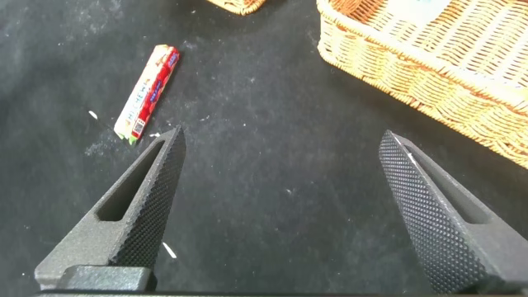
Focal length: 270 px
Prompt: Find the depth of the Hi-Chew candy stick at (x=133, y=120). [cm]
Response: Approximately 32 centimeters.

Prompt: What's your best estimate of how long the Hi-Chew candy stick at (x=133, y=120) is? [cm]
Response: Probably 13 centimeters.

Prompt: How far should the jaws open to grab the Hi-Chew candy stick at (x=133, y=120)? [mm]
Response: Looks like 30 millimeters.

